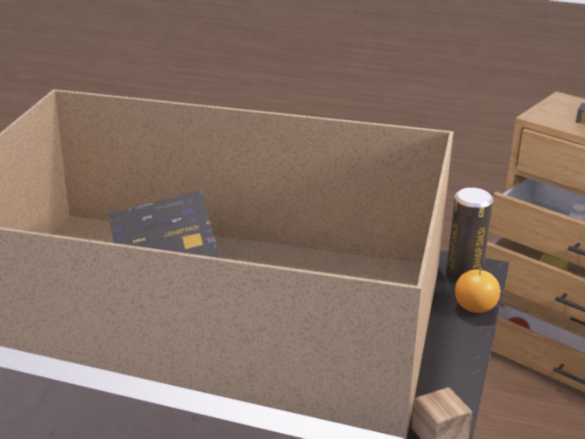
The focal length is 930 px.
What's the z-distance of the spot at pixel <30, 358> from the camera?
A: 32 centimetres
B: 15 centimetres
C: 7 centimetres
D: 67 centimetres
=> D: 67 centimetres
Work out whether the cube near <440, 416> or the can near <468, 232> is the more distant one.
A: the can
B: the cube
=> A: the can
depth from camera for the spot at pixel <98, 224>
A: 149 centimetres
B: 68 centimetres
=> A: 149 centimetres
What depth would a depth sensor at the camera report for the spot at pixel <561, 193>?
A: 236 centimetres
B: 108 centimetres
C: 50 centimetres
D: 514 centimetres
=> A: 236 centimetres
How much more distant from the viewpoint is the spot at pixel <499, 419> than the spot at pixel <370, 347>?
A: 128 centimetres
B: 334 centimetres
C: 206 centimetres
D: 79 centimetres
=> A: 128 centimetres
